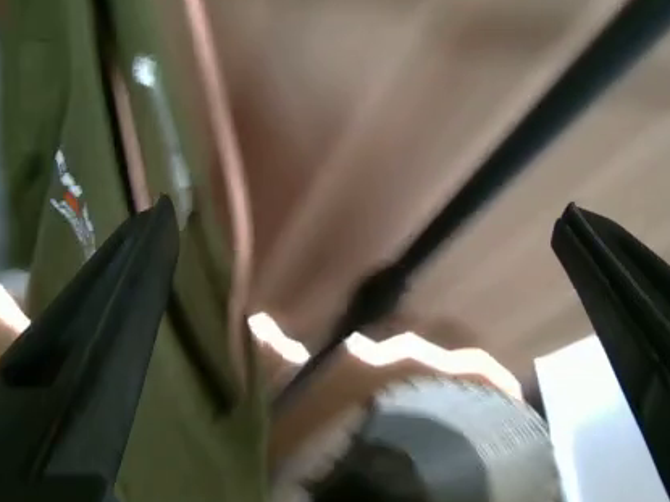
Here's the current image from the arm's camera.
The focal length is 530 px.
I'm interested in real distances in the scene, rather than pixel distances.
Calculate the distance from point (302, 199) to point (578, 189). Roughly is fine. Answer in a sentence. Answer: It's about 38 cm.
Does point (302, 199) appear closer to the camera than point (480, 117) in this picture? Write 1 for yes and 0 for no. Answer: 0
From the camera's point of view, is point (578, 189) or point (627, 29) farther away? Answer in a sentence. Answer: Point (578, 189) is more distant.
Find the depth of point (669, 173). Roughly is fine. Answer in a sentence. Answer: I'd estimate 68 cm.
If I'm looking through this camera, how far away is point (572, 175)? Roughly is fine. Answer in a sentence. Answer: Its depth is about 69 cm.
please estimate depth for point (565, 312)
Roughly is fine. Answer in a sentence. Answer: Point (565, 312) sits about 105 cm away.
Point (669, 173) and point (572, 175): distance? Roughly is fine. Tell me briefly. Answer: Looks like 12 cm.
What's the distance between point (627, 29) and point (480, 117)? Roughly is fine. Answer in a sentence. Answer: I'd say 41 cm.
